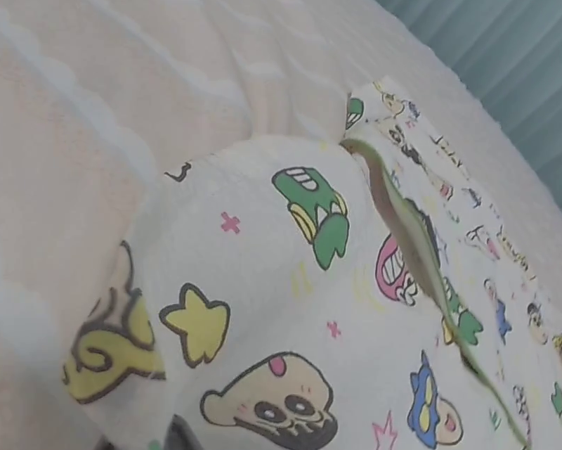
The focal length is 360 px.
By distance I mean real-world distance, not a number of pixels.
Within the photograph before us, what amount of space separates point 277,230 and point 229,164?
0.100ft

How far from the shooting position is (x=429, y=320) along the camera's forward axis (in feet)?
0.646

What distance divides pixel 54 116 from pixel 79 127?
1.2 cm

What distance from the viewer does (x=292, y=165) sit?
0.516ft

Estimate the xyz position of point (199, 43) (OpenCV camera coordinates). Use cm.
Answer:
(-4.7, -12.0, 22.3)

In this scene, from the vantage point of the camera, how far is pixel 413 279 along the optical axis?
0.682 ft

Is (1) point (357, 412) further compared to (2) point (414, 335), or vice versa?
(2) point (414, 335)

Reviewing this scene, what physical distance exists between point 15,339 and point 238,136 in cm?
14.4

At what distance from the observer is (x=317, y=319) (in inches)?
5.42

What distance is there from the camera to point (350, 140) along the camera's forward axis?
229 millimetres

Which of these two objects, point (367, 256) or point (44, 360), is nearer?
point (44, 360)

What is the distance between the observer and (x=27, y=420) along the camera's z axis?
0.069 meters

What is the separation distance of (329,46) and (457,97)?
579 mm

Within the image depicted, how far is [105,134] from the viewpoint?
0.439 feet

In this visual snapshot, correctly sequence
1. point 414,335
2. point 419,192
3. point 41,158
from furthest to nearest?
point 419,192
point 414,335
point 41,158

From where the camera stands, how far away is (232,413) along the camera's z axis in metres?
0.097

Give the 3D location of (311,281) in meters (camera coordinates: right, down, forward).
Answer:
(0.012, 0.021, 0.138)

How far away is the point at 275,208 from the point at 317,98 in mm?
182

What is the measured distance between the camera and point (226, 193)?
125 millimetres

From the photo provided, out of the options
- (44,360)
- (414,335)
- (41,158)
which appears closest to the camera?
(44,360)

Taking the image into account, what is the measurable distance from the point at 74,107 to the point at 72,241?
0.066m

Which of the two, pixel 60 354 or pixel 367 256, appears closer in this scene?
pixel 60 354

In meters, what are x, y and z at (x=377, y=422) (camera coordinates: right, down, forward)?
(0.041, 0.073, 0.134)
